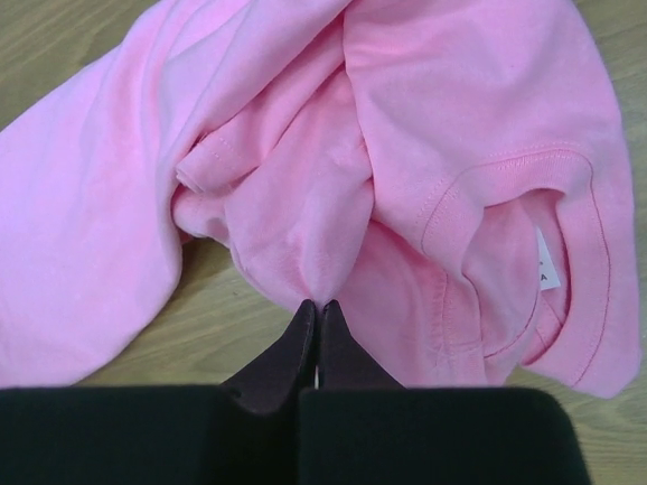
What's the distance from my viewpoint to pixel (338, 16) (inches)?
7.7in.

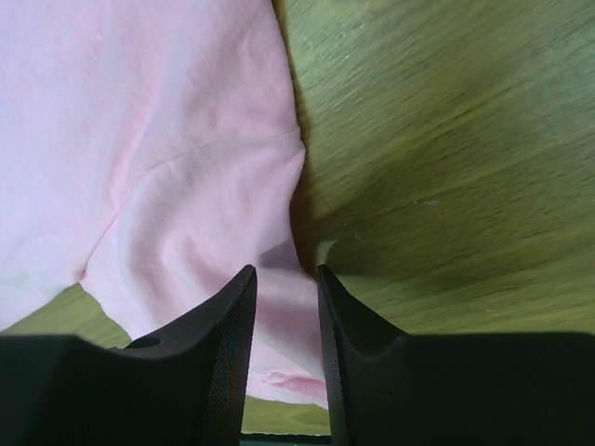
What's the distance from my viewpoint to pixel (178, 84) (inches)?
5.2in.

